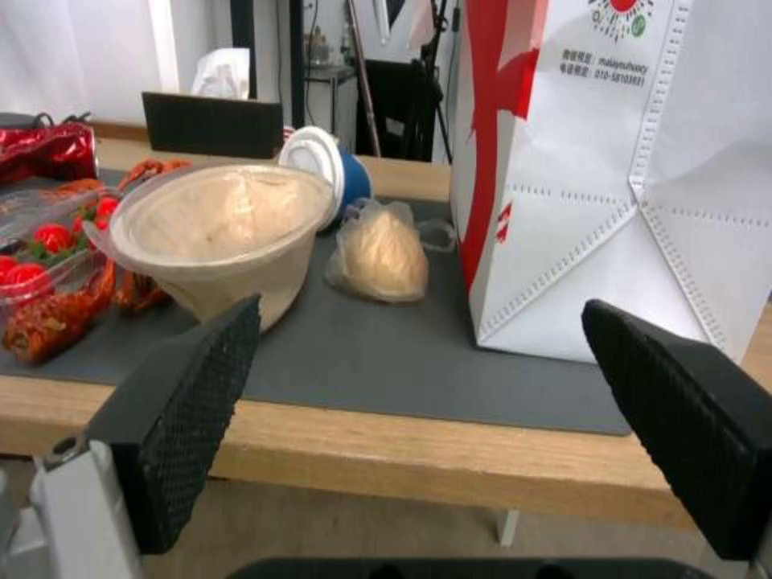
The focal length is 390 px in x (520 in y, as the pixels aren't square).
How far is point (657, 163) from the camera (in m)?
0.242
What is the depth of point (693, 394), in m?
0.080
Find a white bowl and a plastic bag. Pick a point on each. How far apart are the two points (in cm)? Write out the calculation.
White bowl: at (223, 234), depth ≈ 35.2 cm
Plastic bag: at (379, 262), depth ≈ 33.4 cm
Difference in the image plane ≈ 14.3 cm
Depth difference = 35.2 - 33.4 = 1.8 cm
Straight-line distance = √(difference in the image plane² + depth difference²) = √(14.3² + 1.8²) = 14.4 cm
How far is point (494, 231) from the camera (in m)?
0.265
